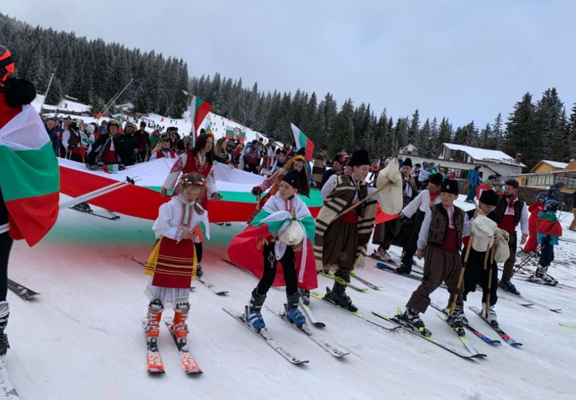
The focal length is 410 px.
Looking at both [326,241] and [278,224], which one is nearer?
[278,224]

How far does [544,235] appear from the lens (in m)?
9.53

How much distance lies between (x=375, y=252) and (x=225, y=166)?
3884 mm

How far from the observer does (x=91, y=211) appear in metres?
8.28

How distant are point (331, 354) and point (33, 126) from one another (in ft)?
10.3

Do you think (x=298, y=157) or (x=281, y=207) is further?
(x=298, y=157)

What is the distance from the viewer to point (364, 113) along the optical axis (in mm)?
74250

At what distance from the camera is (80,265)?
17.7 ft

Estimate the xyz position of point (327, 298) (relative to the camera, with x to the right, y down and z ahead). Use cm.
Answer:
(54, 136, 566)

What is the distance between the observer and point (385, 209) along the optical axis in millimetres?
5453

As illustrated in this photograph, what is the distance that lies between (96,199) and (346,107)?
218ft

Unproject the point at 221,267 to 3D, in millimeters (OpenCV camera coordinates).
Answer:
(-1041, 1067, 6469)

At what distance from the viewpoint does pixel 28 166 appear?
260cm

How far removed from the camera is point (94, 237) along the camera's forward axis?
6750 millimetres

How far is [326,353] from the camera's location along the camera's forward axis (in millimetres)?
4012

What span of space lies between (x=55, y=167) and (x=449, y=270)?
4.41 meters

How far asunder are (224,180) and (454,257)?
4719mm

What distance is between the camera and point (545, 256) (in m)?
9.57

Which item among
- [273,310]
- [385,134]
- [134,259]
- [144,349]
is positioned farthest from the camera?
[385,134]

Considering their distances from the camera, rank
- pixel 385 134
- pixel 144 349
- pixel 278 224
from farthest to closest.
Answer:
pixel 385 134, pixel 278 224, pixel 144 349

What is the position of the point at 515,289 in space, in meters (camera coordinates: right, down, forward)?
(4.40, 1.74, 7.98)

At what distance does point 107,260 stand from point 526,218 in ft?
22.9

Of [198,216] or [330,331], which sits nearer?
[198,216]
